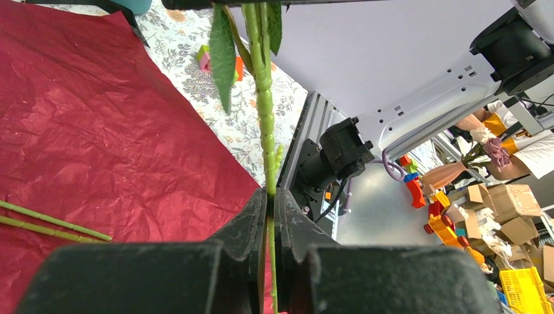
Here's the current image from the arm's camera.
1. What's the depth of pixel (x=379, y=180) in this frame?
731 millimetres.
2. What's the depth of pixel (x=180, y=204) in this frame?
375 millimetres.
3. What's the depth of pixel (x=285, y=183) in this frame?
511 millimetres.
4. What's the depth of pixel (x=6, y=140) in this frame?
293 millimetres.
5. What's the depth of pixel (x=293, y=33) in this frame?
693 millimetres.
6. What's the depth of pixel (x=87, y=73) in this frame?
379 millimetres.
